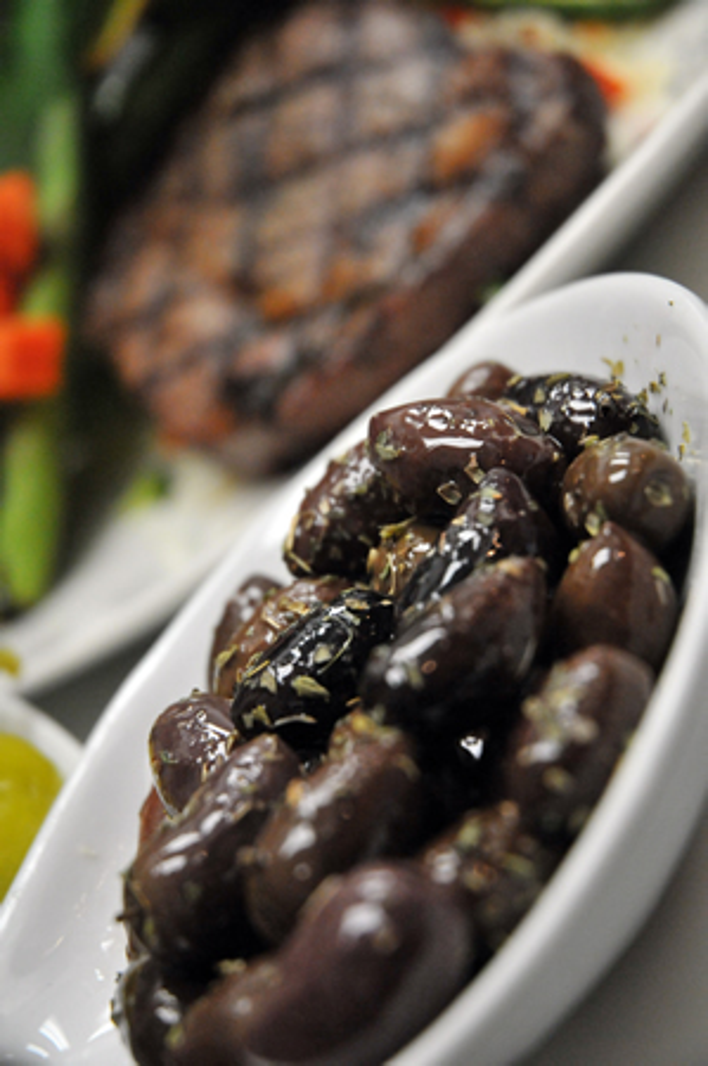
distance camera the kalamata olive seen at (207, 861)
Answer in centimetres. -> around 14.4 cm
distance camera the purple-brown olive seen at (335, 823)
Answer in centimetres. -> around 13.8 cm
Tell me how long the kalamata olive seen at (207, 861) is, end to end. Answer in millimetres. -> around 24 mm
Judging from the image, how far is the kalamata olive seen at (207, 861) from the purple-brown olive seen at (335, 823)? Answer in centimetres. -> around 1.5 cm
